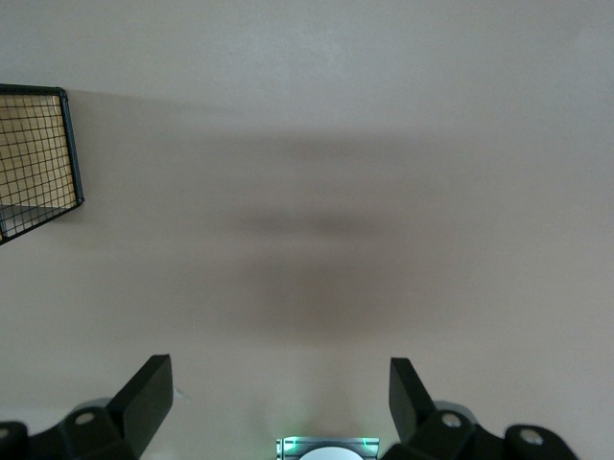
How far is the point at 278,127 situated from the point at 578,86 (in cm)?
39.5

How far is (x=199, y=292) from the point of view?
1.924 feet

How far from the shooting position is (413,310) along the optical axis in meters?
0.599

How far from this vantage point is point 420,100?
484 millimetres

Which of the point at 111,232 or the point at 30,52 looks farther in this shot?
the point at 111,232

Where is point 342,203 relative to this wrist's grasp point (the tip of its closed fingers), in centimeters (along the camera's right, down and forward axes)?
(5.9, -10.0, 37.0)

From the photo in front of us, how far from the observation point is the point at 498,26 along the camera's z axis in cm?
45.3

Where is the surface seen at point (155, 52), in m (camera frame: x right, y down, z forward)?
(-0.193, -0.226, 0.463)

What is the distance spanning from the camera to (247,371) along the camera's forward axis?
643 millimetres

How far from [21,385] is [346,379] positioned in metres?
0.575

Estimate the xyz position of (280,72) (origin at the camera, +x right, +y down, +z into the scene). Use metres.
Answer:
(-0.037, -0.203, 0.471)

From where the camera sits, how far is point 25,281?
57.8 centimetres

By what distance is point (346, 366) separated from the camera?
639 mm

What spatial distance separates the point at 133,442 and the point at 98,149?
488 millimetres

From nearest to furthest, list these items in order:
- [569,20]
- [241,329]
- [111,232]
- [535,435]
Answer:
1. [535,435]
2. [569,20]
3. [111,232]
4. [241,329]

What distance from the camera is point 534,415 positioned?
0.682 metres

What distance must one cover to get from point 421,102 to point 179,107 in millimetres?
318

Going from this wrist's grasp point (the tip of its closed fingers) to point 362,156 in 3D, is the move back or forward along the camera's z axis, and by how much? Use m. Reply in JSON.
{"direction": "forward", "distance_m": 0.346}

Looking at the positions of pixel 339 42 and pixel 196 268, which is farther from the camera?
pixel 196 268

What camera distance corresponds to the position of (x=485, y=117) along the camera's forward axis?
1.613 ft

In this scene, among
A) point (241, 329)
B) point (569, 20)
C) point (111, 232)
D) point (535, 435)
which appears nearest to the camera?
point (535, 435)

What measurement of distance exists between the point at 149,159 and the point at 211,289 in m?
0.216

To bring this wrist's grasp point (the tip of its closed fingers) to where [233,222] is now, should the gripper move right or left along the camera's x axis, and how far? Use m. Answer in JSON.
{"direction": "left", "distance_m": 0.100}

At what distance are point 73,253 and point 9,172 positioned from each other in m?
0.171

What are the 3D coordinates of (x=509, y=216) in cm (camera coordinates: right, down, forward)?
(29.4, -2.3, 54.2)

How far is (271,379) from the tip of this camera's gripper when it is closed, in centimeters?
52.8

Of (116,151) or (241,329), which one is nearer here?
(116,151)
